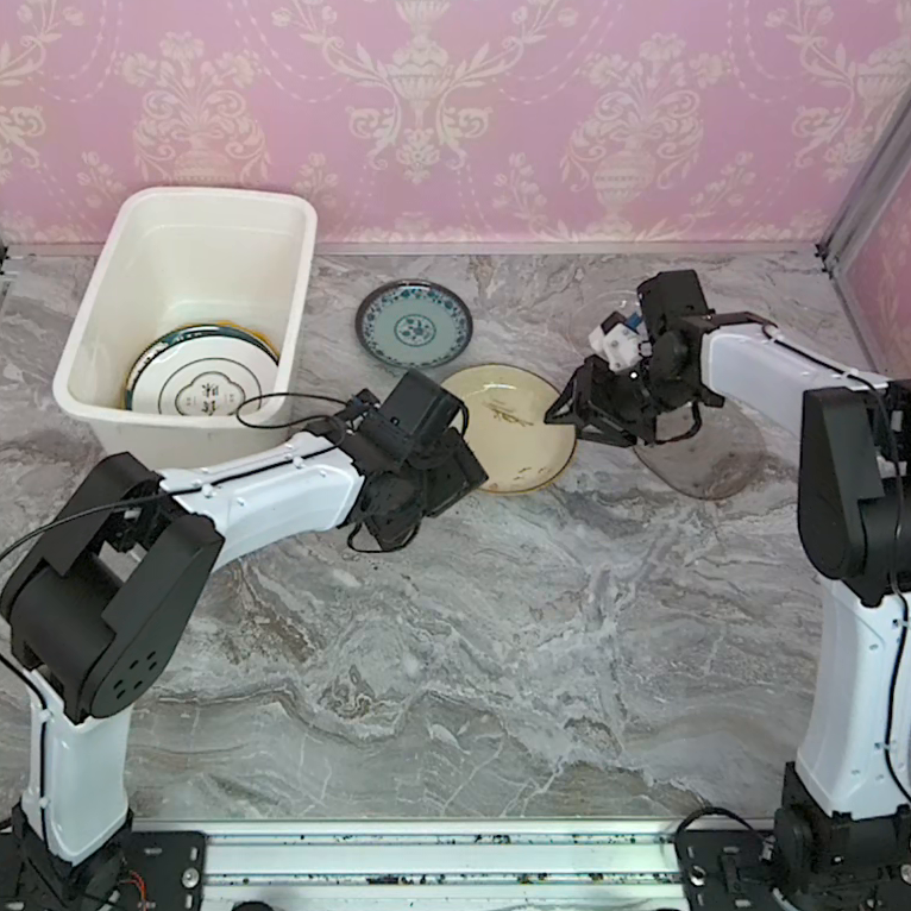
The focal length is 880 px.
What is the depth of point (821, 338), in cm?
114.4
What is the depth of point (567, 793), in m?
0.80
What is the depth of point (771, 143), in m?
1.13
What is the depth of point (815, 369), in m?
0.65
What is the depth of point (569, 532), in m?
0.97
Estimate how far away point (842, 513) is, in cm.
57.2
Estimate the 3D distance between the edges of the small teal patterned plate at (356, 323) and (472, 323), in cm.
15.1
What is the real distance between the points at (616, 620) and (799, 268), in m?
0.61
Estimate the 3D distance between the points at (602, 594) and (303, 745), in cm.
33.8
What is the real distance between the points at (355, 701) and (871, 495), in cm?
50.8
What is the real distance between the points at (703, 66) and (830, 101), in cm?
17.9
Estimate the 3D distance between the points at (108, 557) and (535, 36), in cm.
75.2
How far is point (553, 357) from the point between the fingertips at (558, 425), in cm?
12.6
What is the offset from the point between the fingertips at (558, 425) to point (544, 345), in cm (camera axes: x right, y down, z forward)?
0.5, -9.1, 10.8
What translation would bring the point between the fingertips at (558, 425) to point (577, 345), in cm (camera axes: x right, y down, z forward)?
4.7, -9.1, 10.4
